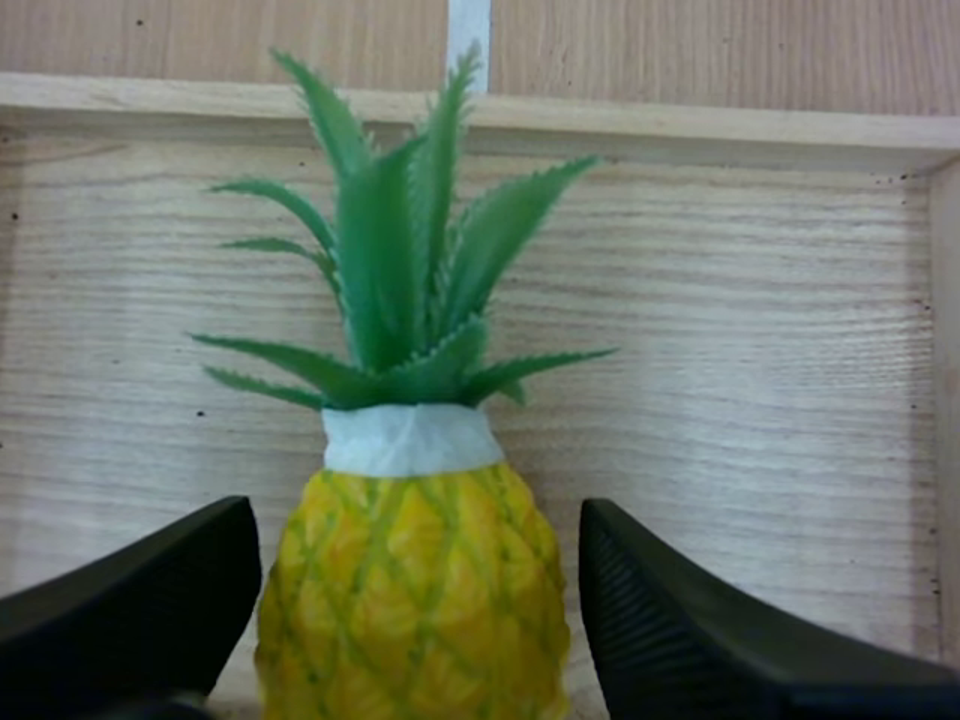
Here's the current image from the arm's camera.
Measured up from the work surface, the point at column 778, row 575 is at 0.0 centimeters.
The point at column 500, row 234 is 5.4 centimeters above the work surface.
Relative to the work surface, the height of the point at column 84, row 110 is 2.1 centimeters.
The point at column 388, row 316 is 5.7 centimeters above the work surface.
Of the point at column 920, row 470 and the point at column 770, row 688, the point at column 770, row 688 is higher.
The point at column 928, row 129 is 2.2 centimeters above the work surface.
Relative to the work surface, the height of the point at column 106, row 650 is 7.3 centimeters.
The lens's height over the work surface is 14.9 centimeters.
